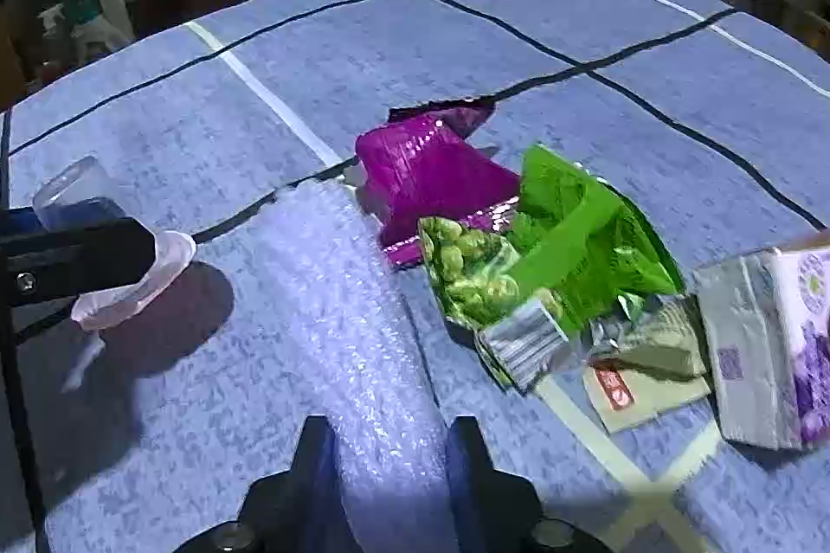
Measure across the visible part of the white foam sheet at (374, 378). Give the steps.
True size ≈ 2.7 cm
Edge pixels: (314, 401), (422, 361)
Size in the image = √((422 − 314)² + (401 − 361)²) = 115 px
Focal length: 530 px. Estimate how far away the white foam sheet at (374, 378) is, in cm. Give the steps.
Distance from the camera = focal length × true size / size in the image = 530 × 2.7 / 115 = 12.4 cm
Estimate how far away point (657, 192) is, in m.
0.193
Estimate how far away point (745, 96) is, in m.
0.240
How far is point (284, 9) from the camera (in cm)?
33.8
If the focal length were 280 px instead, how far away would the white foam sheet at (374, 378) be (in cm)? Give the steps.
Distance from the camera = focal length × true size / size in the image = 280 × 2.7 / 115 = 6.6 cm
